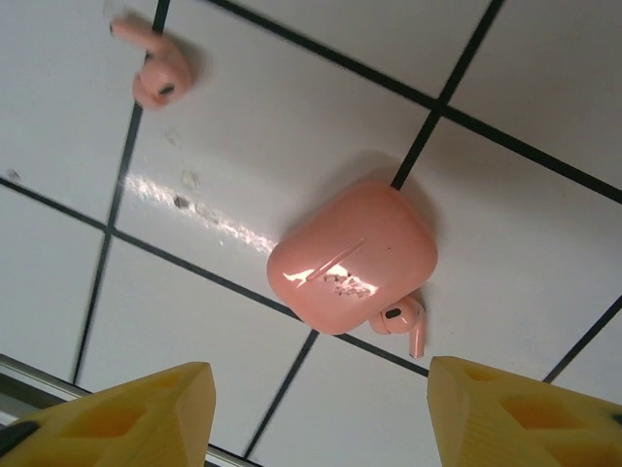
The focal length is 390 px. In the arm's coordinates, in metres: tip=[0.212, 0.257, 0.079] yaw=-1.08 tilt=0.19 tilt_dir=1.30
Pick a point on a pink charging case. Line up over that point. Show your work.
Pink charging case: pixel (346, 269)
Going straight down, the gripper lands at: (335, 290)
Error right in the picture ≈ 0.004 m
Error up in the picture ≈ 0.009 m
Picture right, in the arm's axes = (cos(yaw), sin(yaw)) = (cos(-1.08), sin(-1.08)) = (0.471, -0.882)
Picture up, in the arm's axes = (-sin(yaw), cos(yaw)) = (0.882, 0.471)
Move = error right × picture right + error up × picture up = 0.004 × (0.471, -0.882) + 0.009 × (0.882, 0.471) = (0.010, 0.001) m
Target = tip + move = (0.212, 0.257) + (0.010, 0.001) = (0.222, 0.258) m
Distance to move = √(0.010² + 0.001²) = 0.010 m
Lined up before moving (within 0.02 m)? 0.010 < 0.02, so yes
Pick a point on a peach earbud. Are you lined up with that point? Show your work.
Peach earbud: pixel (162, 80)
Going straight down, the gripper lands at: (335, 290)
Error right in the picture ≈ -0.058 m
Error up in the picture ≈ 0.073 m
Picture right, in the arm's axes = (cos(yaw), sin(yaw)) = (cos(-1.08), sin(-1.08)) = (0.471, -0.882)
Picture up, in the arm's axes = (-sin(yaw), cos(yaw)) = (0.882, 0.471)
Move = error right × picture right + error up × picture up = -0.058 × (0.471, -0.882) + 0.073 × (0.882, 0.471) = (0.037, 0.086) m
Target = tip + move = (0.212, 0.257) + (0.037, 0.086) = (0.249, 0.343) m
Distance to move = √(0.037² + 0.086²) = 0.094 m
Lined up (within 0.02 m)? 0.094 ≥ 0.02, so no
